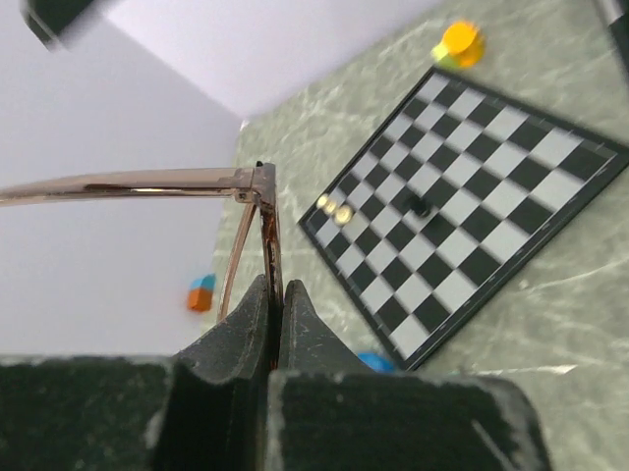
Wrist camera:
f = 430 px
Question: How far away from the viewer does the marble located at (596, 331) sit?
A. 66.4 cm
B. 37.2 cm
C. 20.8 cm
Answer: B

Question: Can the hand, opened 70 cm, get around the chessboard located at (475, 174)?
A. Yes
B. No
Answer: A

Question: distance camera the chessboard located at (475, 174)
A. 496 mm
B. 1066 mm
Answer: A

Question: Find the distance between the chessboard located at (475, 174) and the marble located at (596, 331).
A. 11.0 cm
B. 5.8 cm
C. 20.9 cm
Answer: C

